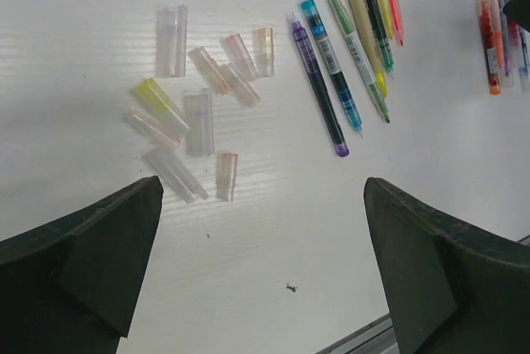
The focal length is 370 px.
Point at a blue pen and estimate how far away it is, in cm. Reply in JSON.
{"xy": [309, 9], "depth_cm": 27.4}
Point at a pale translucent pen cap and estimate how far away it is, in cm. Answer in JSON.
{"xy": [201, 57], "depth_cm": 23.6}
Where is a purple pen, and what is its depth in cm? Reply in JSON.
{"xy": [300, 37], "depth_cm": 27.2}
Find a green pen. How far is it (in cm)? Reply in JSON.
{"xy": [354, 43], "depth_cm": 30.0}
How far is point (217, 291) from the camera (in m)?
0.262
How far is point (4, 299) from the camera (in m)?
0.065
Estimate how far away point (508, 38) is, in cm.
44.3
